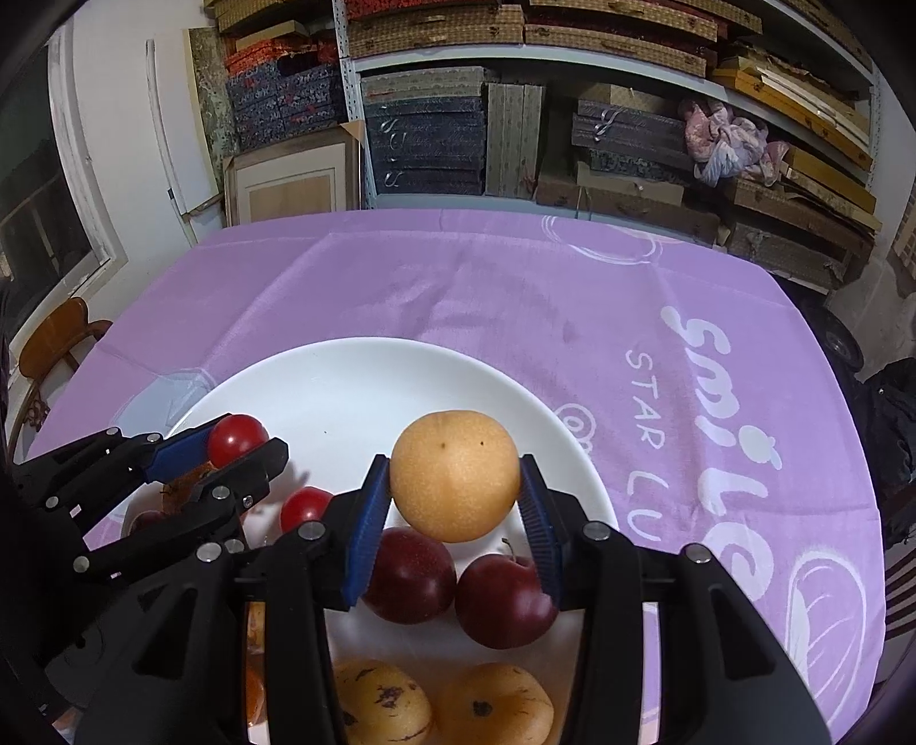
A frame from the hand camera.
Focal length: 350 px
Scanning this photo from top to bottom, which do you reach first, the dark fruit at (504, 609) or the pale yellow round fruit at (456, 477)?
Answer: the pale yellow round fruit
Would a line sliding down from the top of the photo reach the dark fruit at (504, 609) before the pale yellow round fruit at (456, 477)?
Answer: no
